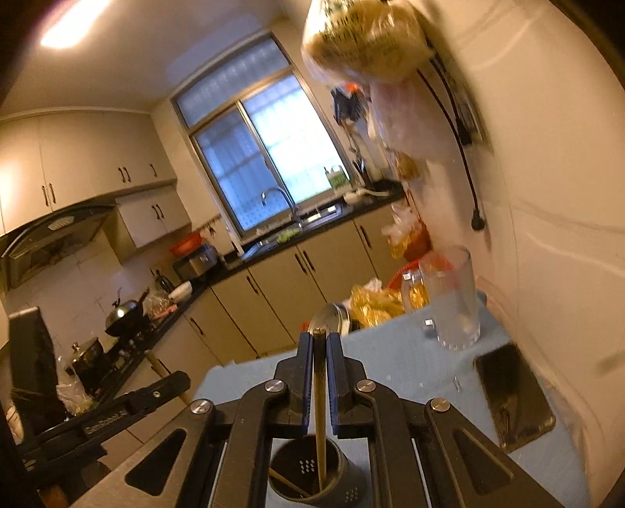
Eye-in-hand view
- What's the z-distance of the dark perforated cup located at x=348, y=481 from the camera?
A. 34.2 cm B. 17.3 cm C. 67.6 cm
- B
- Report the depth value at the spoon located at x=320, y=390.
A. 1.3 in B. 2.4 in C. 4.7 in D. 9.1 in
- C
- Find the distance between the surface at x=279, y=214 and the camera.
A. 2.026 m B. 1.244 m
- A
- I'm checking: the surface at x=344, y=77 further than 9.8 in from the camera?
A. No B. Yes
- B
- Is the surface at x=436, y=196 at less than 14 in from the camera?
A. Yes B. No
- B
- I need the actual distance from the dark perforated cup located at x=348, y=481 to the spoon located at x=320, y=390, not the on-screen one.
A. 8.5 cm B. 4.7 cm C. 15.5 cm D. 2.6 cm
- C
